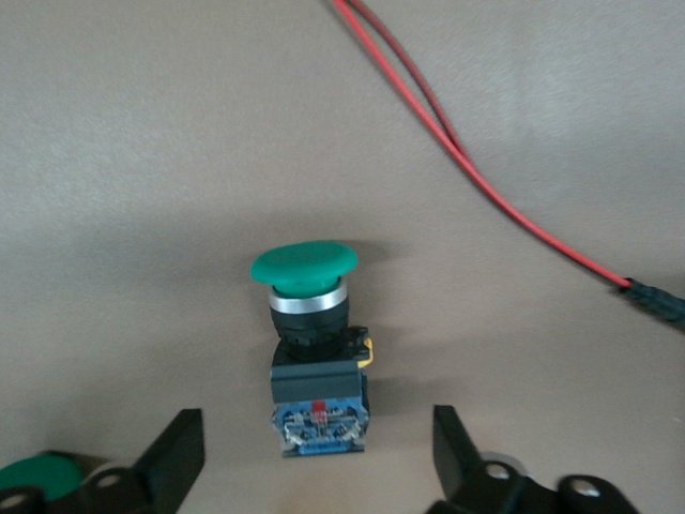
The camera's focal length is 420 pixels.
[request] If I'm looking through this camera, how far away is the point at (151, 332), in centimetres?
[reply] 17.7 centimetres
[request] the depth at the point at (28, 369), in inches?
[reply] 7.2 inches
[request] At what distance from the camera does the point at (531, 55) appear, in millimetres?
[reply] 151 millimetres
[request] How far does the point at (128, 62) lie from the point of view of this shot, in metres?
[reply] 0.154 metres
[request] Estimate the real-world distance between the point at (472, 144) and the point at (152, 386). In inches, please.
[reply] 6.7 inches
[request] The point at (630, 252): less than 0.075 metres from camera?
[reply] nope
